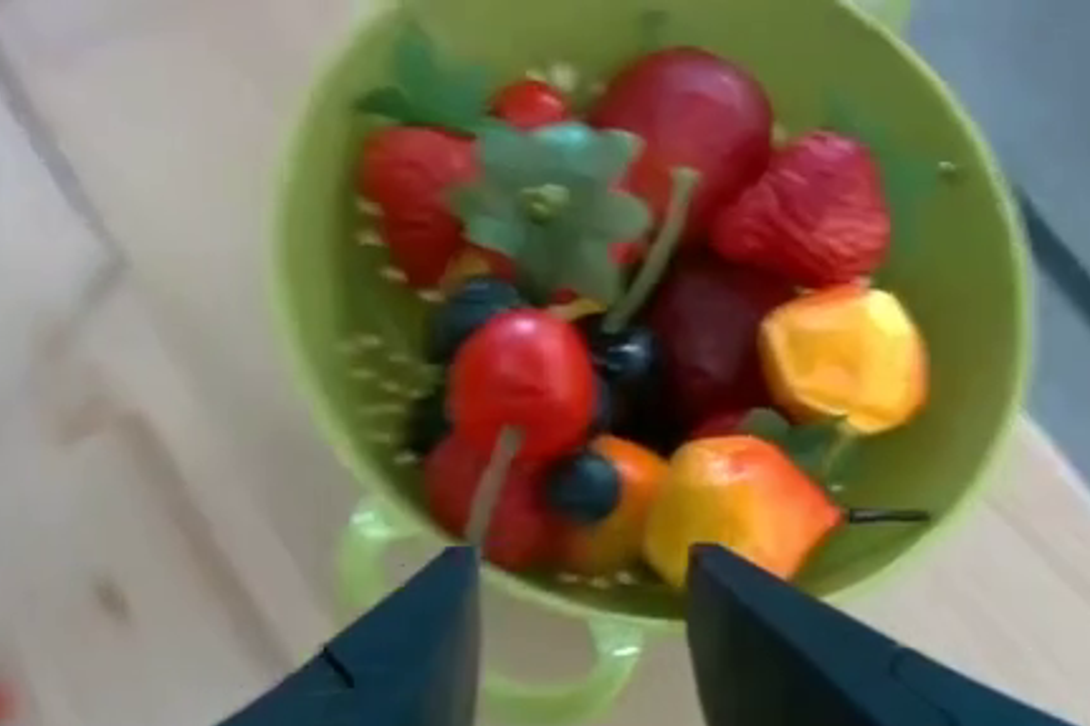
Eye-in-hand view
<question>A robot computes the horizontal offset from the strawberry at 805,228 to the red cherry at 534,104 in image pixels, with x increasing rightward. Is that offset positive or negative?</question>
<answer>Negative.</answer>
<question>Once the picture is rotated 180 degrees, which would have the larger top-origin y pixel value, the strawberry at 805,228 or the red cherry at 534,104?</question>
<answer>The red cherry.</answer>
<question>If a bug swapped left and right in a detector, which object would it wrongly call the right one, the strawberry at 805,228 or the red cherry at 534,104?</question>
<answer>The red cherry.</answer>
